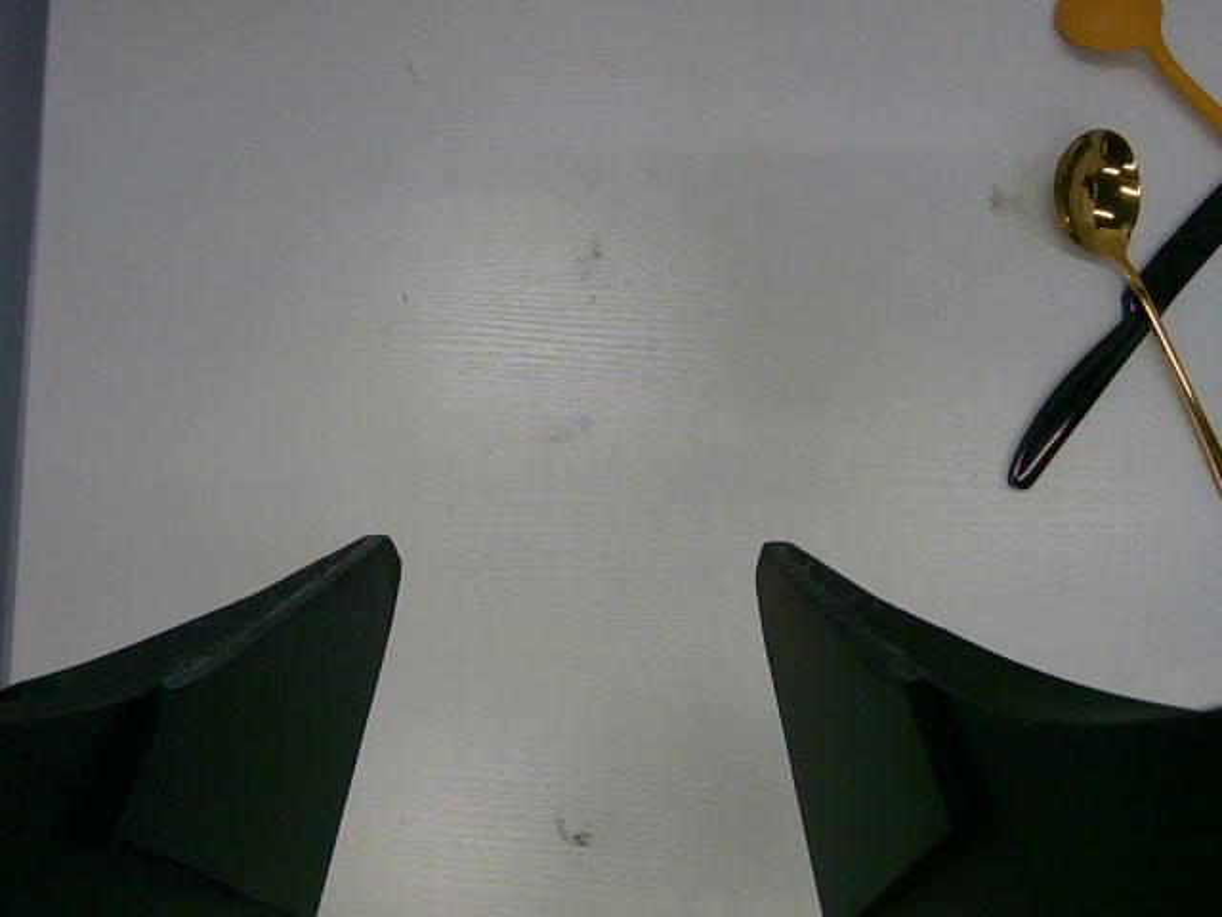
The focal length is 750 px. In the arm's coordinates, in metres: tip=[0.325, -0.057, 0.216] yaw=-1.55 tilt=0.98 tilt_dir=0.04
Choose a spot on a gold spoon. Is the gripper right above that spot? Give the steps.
Gold spoon: pixel (1104, 191)
Spot straight below the gripper: (607, 549)
Gap right in the image ≈ 0.218 m
Gap up in the image ≈ 0.156 m
Image right, in the arm's axes = (cos(yaw), sin(yaw)) = (cos(-1.55), sin(-1.55)) = (0.021, -1.000)
Image up, in the arm's axes = (-sin(yaw), cos(yaw)) = (1.000, 0.021)
Move = gap right · image right + gap up · image up = 0.218 · (0.021, -1.000) + 0.156 · (1.000, 0.021) = (0.161, -0.215) m
Target = tip + move = (0.325, -0.057) + (0.161, -0.215) = (0.486, -0.272) m
Distance to move = √(0.161² + (-0.215)²) = 0.269 m
Lined up (within 0.02 m)? 0.269 ≥ 0.02, so no
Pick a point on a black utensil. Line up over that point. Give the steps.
Black utensil: pixel (1098, 373)
Spot straight below the gripper: (607, 549)
Gap right in the image ≈ 0.223 m
Gap up in the image ≈ 0.080 m
Image right, in the arm's axes = (cos(yaw), sin(yaw)) = (cos(-1.55), sin(-1.55)) = (0.021, -1.000)
Image up, in the arm's axes = (-sin(yaw), cos(yaw)) = (1.000, 0.021)
Move = gap right · image right + gap up · image up = 0.223 · (0.021, -1.000) + 0.080 · (1.000, 0.021) = (0.085, -0.221) m
Target = tip + move = (0.325, -0.057) + (0.085, -0.221) = (0.410, -0.278) m
Distance to move = √(0.085² + (-0.221)²) = 0.237 m
Already lined up (within 0.02 m)? 0.237 ≥ 0.02, so no
